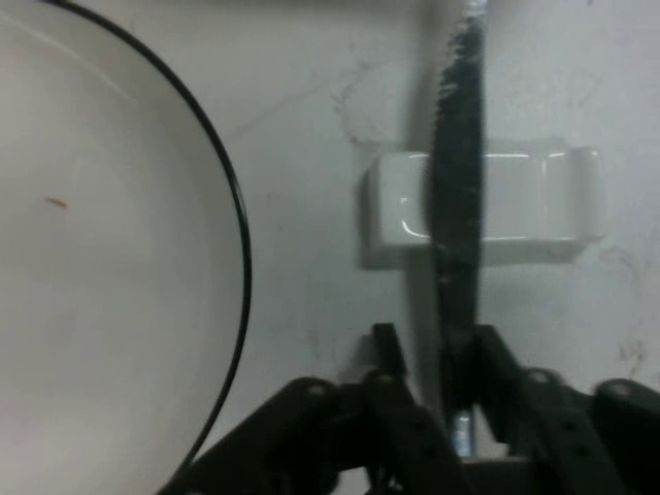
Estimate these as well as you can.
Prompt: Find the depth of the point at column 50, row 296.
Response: 19.7 cm

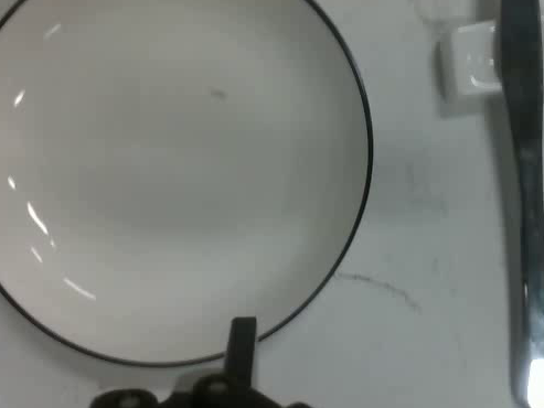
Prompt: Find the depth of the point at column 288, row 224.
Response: 29.6 cm

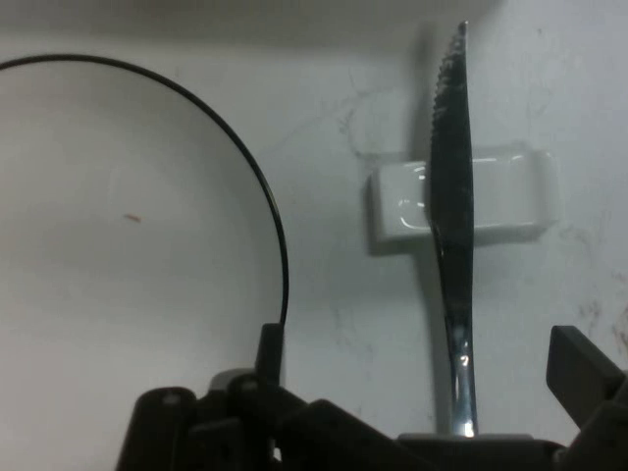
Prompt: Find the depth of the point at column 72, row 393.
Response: 23.9 cm

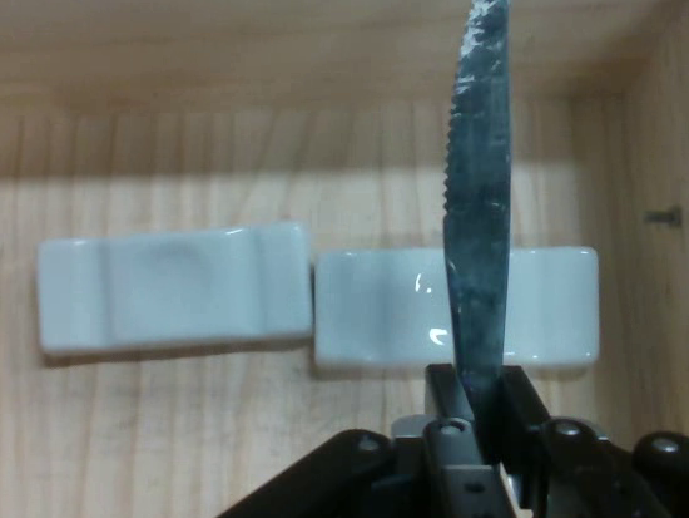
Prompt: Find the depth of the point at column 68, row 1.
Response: 26.0 cm

